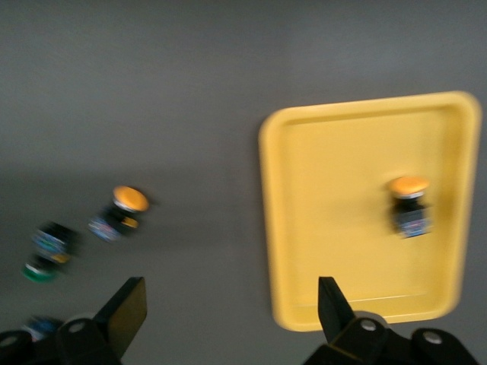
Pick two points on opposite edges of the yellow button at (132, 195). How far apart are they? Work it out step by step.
Actual size ≈ 2.6 cm
Edges: (127, 206), (135, 189)
Size in the image = √((135 - 127)² + (206 - 189)²) = 19 px
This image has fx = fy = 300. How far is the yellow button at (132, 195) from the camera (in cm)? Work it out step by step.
Distance from the camera = focal length · actual size / size in the image = 300 · 2.6 / 19 = 41.1 cm
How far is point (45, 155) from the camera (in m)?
0.398
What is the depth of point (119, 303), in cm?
12.4
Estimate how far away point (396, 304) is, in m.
0.456
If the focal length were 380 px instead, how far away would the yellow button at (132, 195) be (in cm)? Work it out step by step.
Distance from the camera = focal length · actual size / size in the image = 380 · 2.6 / 19 = 52.0 cm
